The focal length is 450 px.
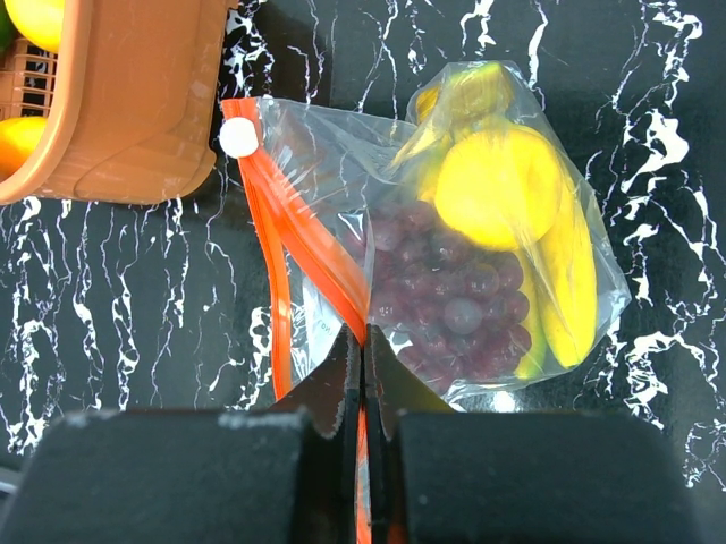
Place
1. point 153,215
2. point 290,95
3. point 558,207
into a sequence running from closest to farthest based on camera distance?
point 558,207, point 290,95, point 153,215

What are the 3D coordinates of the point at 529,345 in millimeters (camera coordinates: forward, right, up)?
(254, 93, -39)

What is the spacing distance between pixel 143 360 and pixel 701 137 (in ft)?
1.67

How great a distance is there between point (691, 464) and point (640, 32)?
0.991 ft

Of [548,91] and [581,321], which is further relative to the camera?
[548,91]

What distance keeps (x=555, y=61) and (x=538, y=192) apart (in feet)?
0.48

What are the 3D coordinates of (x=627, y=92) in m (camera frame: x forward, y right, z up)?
(0.309, 0.183, 0.130)

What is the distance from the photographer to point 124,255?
45.0cm

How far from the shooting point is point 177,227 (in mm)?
428

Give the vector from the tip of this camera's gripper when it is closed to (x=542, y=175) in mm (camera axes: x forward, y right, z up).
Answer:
(91, 97, 75)

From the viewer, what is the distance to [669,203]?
0.995 ft

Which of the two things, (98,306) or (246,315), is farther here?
(98,306)

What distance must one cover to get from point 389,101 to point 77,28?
0.702 feet

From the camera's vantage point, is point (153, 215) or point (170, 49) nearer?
point (170, 49)

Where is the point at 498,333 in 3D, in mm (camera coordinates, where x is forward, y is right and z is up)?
(253, 75, -32)

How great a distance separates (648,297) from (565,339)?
4.11 inches

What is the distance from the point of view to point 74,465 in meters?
0.03

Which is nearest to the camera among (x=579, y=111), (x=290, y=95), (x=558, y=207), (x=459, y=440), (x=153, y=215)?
(x=459, y=440)

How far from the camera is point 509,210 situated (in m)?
0.24

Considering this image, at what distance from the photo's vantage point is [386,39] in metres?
0.36

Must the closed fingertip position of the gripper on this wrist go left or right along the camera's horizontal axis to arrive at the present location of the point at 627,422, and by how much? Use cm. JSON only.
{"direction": "right", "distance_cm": 2.2}

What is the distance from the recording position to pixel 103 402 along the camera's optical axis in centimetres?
46.5

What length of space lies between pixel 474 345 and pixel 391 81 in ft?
0.75

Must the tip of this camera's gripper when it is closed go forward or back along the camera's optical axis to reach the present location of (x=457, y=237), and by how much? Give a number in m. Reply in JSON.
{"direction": "forward", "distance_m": 0.102}

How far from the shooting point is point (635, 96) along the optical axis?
0.31 meters

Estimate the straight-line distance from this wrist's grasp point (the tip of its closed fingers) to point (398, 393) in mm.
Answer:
61

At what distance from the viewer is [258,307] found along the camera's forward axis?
40.4cm
